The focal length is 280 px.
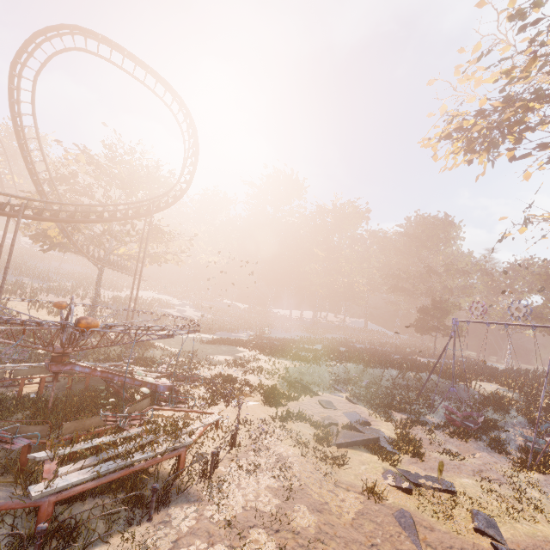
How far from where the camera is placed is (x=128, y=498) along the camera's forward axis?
639cm

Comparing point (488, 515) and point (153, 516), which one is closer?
point (153, 516)

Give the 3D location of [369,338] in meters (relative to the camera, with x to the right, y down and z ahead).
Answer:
(23.29, 15.49, 67.44)

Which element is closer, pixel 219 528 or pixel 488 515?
pixel 219 528

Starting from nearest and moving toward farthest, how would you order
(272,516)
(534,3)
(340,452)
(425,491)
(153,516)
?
(153,516), (272,516), (425,491), (340,452), (534,3)

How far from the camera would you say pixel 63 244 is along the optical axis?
28.4m

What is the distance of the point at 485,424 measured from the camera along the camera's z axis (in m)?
16.6

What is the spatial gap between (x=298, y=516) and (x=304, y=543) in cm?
77

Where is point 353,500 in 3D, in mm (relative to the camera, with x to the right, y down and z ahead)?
(2314, 6639, 8094)

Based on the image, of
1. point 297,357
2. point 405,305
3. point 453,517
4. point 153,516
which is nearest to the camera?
point 153,516

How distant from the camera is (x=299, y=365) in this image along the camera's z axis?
22516mm

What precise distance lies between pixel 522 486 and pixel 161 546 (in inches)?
492

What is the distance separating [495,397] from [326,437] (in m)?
17.1

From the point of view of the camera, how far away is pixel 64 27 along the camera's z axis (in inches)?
765

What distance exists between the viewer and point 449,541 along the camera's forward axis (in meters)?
7.03

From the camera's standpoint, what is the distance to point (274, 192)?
74.5 m

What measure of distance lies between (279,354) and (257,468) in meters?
17.9

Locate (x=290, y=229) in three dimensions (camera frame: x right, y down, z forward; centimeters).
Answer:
(427, -1235, 7388)

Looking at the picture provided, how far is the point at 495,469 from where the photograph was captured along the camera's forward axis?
11.2 m

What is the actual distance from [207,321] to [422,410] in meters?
35.6

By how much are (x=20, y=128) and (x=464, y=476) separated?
3368cm

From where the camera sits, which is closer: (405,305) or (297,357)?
(297,357)

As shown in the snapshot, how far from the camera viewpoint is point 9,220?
17.2 metres
